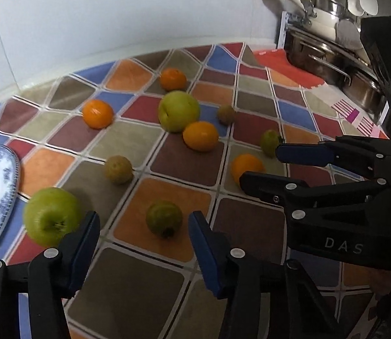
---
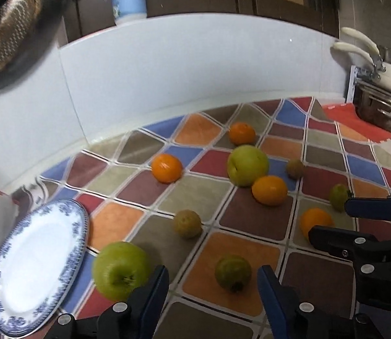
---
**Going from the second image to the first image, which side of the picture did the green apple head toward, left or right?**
Left.

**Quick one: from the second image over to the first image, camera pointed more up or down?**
Down.

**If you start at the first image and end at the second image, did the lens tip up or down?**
Up.

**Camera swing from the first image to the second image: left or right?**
Left.

